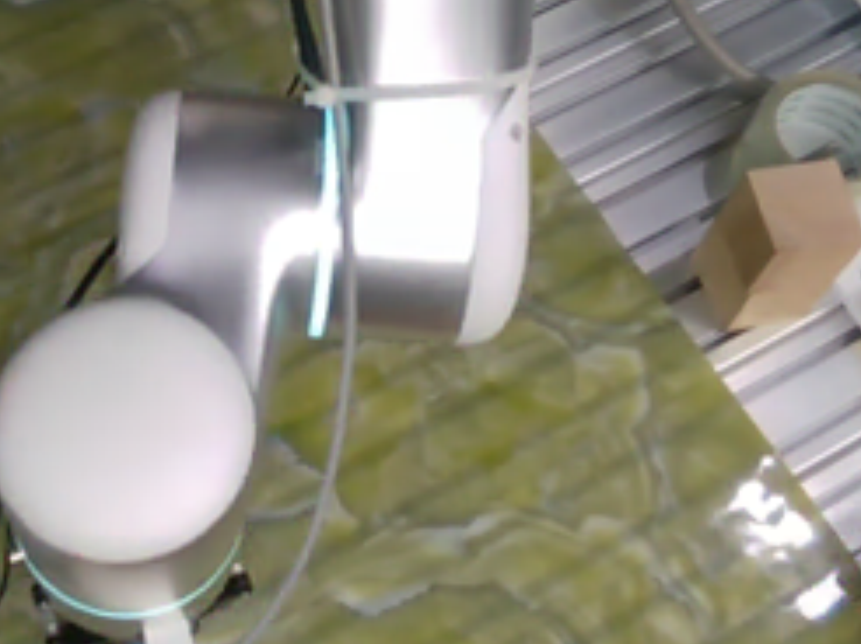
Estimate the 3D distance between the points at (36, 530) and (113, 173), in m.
0.152
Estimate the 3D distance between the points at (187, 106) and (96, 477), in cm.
18.0
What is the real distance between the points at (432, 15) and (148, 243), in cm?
13.8
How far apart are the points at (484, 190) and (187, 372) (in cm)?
15.5
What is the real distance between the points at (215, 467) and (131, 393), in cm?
3.7
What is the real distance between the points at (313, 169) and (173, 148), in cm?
5.6
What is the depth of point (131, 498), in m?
0.528
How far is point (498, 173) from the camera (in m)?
0.630
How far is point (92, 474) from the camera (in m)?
0.529
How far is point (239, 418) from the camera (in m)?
0.542
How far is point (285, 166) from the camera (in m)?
0.633
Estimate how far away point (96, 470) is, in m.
0.530
